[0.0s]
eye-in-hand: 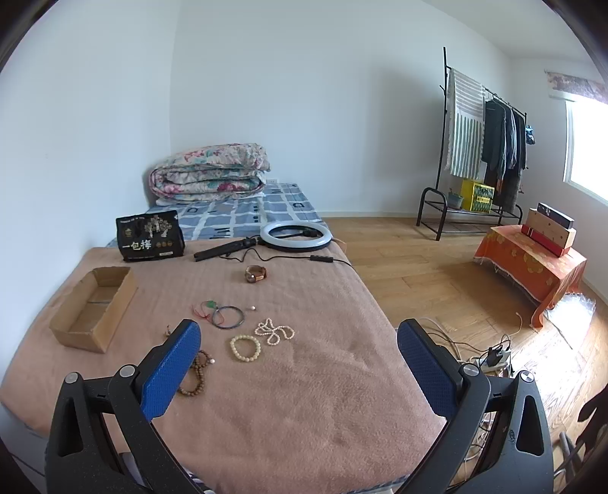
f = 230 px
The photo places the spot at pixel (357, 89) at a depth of 151.1 centimeters.
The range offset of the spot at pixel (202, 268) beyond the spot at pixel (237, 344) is 23.0 centimeters.
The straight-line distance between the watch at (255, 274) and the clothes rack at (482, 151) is 223.0 centimeters.
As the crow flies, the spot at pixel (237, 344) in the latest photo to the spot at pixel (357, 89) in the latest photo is 194.9 centimeters.
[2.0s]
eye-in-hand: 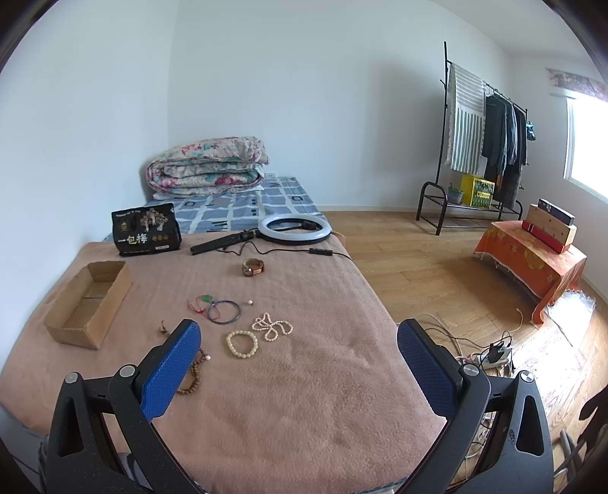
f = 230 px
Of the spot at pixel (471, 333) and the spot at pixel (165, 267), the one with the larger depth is the spot at pixel (471, 333).
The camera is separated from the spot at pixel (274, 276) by 57.3 centimeters.
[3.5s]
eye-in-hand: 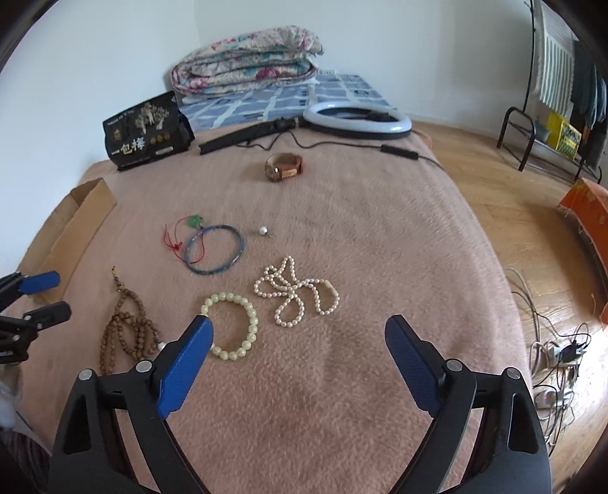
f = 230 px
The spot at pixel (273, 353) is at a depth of 17.2 centimeters.
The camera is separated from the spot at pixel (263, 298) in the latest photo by 20.5 centimeters.
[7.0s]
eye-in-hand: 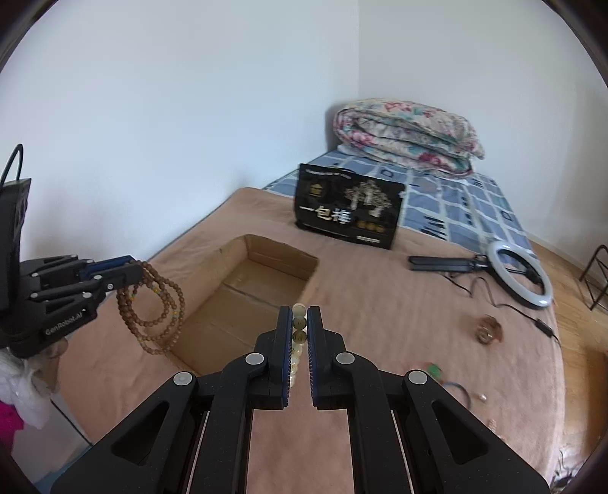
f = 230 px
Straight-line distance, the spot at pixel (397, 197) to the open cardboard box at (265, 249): 28.0 centimeters.
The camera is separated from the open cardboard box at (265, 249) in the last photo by 43.0 centimeters.
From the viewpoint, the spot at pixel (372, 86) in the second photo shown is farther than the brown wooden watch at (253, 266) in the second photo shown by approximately 88.3 centimeters.
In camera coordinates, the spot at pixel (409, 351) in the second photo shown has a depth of 9.4 centimeters.
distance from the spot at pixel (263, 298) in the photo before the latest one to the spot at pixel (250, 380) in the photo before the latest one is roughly 7.5 centimeters
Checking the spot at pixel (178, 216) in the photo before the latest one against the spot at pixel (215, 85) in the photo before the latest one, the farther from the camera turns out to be the spot at pixel (215, 85) in the photo before the latest one.
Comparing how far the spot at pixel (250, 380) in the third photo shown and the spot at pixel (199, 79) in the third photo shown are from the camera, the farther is the spot at pixel (199, 79) in the third photo shown.
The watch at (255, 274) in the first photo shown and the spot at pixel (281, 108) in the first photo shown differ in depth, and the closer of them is the watch at (255, 274) in the first photo shown.
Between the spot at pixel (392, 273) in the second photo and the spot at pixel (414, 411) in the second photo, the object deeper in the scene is the spot at pixel (392, 273) in the second photo.
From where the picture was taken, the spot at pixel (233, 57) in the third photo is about 76.8 centimeters away.
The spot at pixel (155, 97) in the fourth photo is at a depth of 33.5 centimeters.
